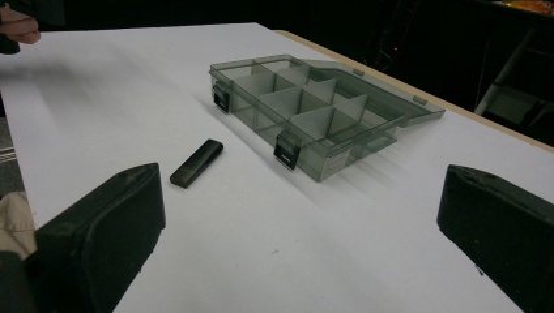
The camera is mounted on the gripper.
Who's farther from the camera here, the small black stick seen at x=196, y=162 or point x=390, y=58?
point x=390, y=58
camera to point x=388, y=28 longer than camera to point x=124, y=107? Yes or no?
yes
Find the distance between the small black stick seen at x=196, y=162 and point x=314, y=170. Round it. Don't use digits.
four inches
